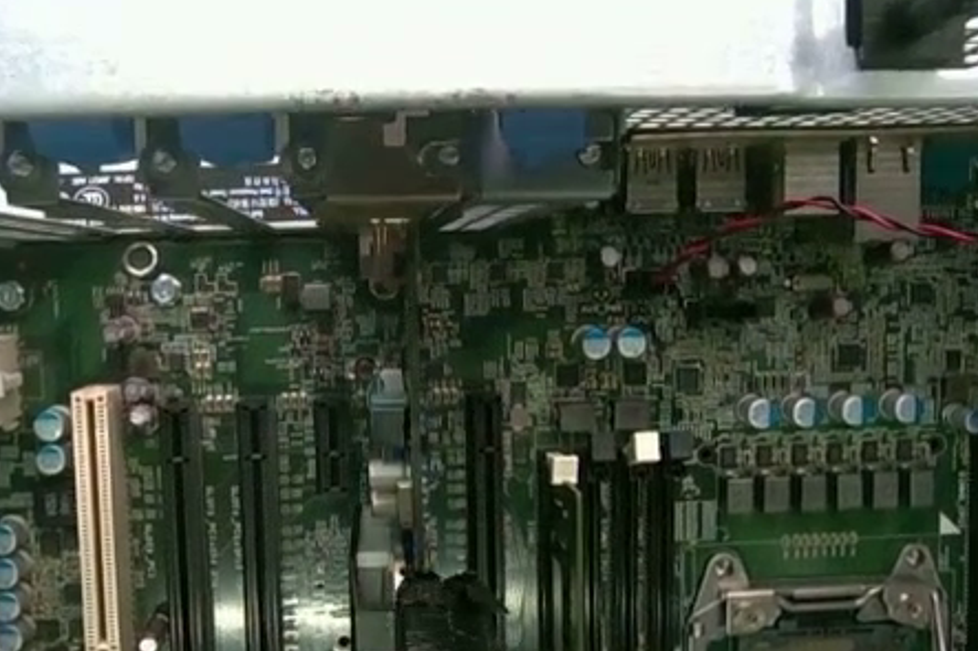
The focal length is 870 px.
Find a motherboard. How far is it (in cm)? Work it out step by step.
Position in the image: (692, 462)
Edge pixels: (10, 432), (976, 470)
Size in the image = √((976 − 10)² + (470 − 432)²) = 967 px
Physical size ≈ 26.9 cm
Distance from the camera = focal length × physical size ÷ size in the image = 870 × 26.9 ÷ 967 = 24.2 cm
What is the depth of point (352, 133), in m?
0.123
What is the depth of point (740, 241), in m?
0.237
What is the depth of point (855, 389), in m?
0.242
